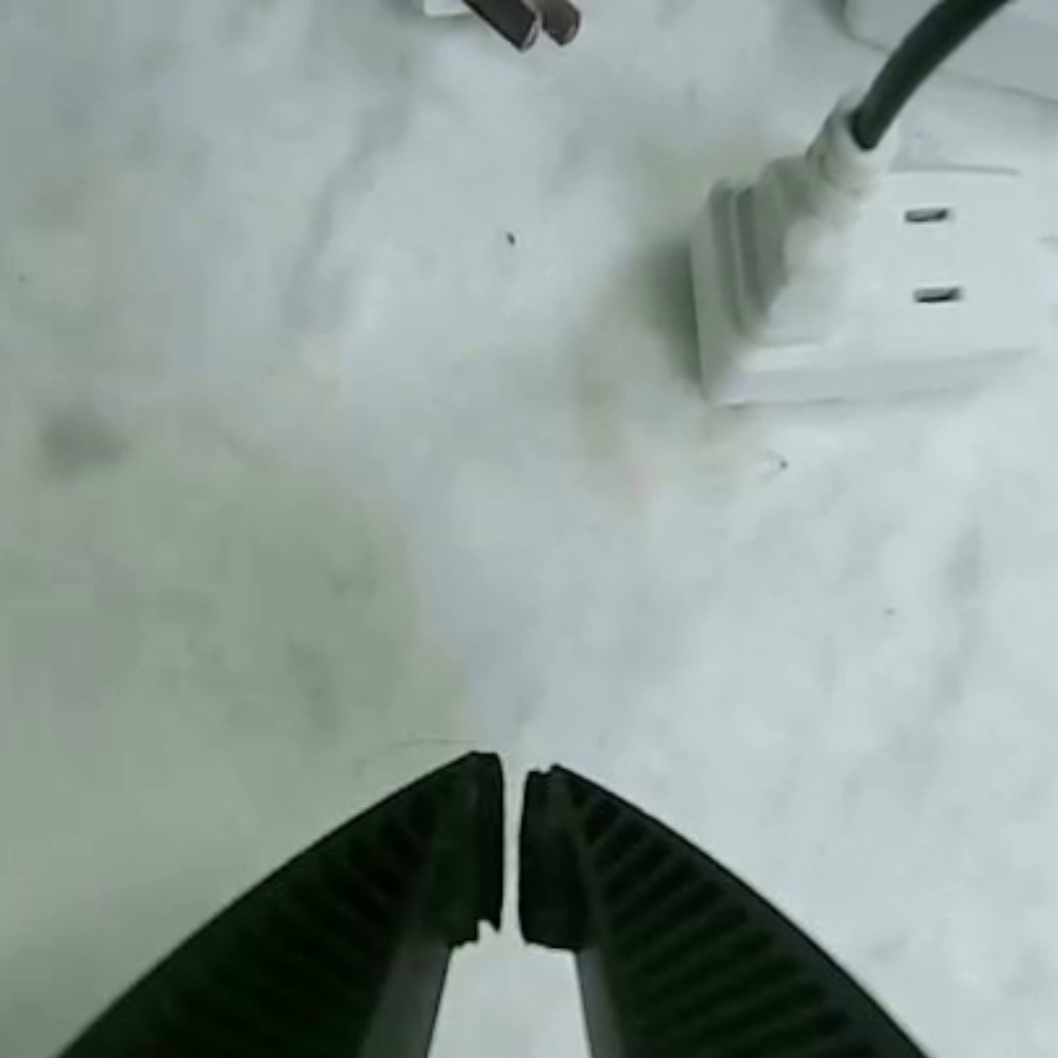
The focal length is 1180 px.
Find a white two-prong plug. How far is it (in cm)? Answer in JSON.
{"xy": [809, 248], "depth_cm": 15.2}
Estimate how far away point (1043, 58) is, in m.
0.174
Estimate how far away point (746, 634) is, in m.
0.178
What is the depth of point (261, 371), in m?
0.184
